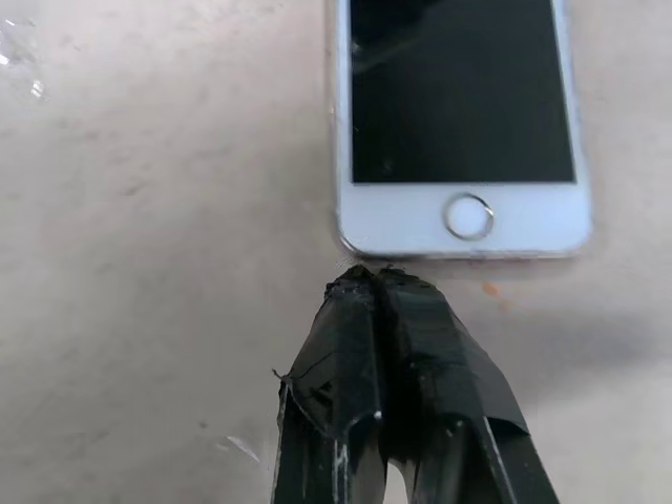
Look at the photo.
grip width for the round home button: 0.013 m
